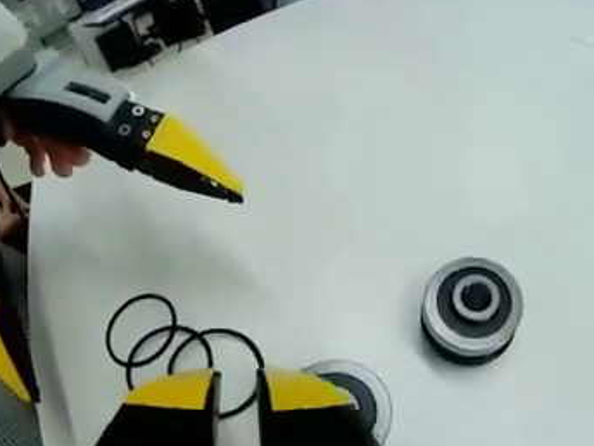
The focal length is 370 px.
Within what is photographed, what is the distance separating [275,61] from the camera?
0.37 meters

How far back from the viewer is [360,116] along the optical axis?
259mm

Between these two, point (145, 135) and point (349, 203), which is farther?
point (349, 203)

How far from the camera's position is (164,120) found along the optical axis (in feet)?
0.48

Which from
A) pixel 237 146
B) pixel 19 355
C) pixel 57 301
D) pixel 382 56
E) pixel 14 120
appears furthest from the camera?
pixel 382 56

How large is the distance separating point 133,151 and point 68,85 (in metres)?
0.05

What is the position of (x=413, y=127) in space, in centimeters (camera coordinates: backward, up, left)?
(-23.6, 6.3, -8.1)

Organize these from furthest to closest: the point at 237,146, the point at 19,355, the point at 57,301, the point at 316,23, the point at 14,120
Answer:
1. the point at 316,23
2. the point at 237,146
3. the point at 57,301
4. the point at 14,120
5. the point at 19,355

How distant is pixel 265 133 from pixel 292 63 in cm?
13.1

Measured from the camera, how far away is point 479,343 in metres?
0.12

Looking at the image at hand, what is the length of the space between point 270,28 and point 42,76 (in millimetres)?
402

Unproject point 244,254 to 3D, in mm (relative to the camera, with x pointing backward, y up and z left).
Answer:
(-194, -17, 28)

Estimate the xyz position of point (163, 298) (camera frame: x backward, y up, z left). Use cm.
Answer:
(-18.3, -4.1, 7.0)

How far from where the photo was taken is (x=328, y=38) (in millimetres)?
386

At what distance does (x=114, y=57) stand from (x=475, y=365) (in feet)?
13.20

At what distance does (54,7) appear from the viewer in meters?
3.38

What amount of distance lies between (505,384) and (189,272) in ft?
0.54

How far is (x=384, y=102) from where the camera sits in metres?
0.26

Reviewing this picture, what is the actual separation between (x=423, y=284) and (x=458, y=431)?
0.07m

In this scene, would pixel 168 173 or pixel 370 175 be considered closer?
pixel 168 173

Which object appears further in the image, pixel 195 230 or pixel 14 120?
pixel 195 230

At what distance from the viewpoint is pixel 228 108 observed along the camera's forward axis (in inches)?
12.57

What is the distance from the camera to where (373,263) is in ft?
0.56
